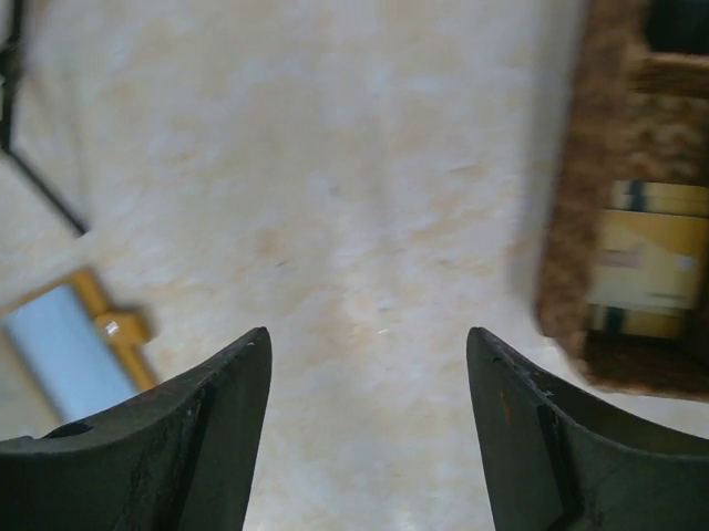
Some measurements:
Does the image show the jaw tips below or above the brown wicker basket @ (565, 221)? Below
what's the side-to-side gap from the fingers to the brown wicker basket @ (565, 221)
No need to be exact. Right by 11 centimeters
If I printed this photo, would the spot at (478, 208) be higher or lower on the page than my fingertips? Higher
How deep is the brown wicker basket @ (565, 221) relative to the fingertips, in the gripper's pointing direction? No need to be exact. About 11 centimeters
